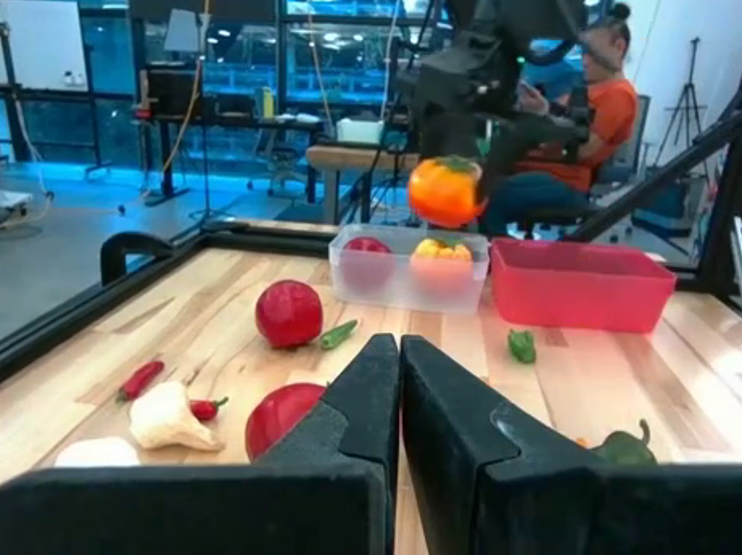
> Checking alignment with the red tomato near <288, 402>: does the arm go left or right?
left
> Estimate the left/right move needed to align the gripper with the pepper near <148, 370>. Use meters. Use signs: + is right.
-0.182
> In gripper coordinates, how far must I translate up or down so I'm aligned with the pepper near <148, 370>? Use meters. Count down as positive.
0.176
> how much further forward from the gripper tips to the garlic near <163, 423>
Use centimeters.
19.7
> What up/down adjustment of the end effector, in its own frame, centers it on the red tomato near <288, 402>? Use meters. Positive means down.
0.127
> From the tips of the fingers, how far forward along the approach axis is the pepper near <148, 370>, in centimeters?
29.0
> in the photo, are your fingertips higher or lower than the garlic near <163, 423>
higher
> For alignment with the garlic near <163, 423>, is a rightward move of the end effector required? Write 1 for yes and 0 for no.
0
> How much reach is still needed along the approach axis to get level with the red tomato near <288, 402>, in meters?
0.173
